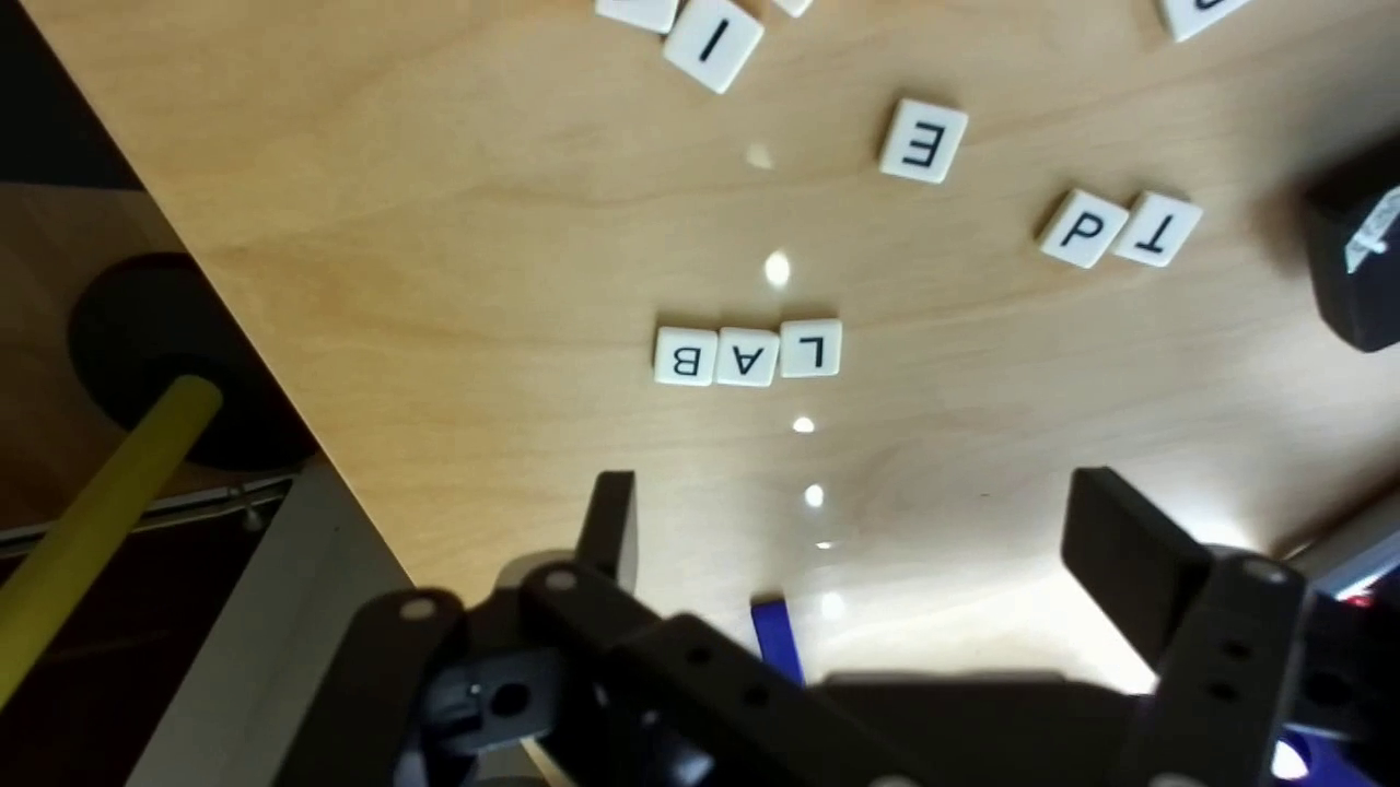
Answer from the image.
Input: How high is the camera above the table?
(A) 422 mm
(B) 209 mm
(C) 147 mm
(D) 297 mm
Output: B
